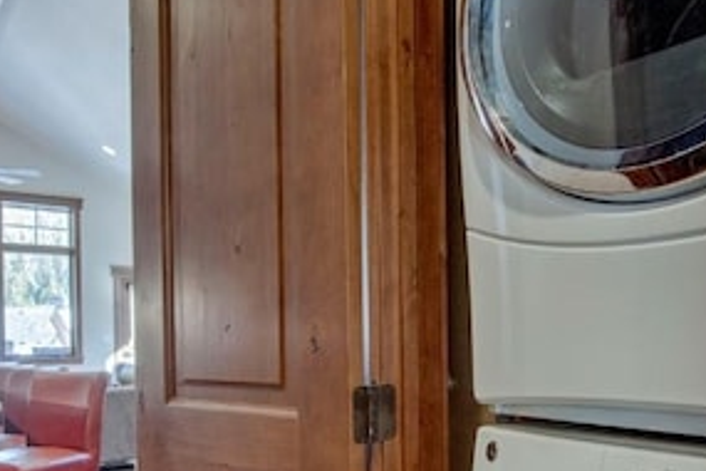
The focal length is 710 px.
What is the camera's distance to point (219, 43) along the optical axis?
1.39 m

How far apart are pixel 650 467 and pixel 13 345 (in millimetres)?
9253

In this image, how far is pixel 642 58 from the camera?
86cm

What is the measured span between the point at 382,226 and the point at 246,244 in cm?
28

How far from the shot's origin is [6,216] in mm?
9176

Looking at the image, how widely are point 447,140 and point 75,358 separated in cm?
875

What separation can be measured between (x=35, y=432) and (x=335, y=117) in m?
3.29

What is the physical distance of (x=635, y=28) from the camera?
89cm

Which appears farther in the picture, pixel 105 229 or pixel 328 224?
pixel 105 229

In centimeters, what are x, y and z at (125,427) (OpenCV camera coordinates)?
(-180, 158, 594)

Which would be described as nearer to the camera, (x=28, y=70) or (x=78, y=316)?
(x=28, y=70)

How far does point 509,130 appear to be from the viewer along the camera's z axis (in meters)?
0.95

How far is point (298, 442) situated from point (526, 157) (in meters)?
0.57

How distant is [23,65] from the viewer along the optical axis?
25.3 feet

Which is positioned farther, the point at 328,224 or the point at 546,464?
the point at 328,224

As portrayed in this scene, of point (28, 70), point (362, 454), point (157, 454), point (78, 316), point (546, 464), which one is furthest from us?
point (78, 316)

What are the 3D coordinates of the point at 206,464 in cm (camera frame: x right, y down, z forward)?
(-26, 42, 130)

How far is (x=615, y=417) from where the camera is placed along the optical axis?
820 mm

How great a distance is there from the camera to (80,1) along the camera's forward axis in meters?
5.98

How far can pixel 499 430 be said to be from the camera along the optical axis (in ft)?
3.11

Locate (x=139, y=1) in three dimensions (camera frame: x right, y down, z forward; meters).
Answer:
(-0.41, -0.46, 1.61)

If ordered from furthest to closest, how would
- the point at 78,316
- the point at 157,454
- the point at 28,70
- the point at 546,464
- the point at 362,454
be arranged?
the point at 78,316 → the point at 28,70 → the point at 157,454 → the point at 362,454 → the point at 546,464

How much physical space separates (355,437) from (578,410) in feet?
1.14
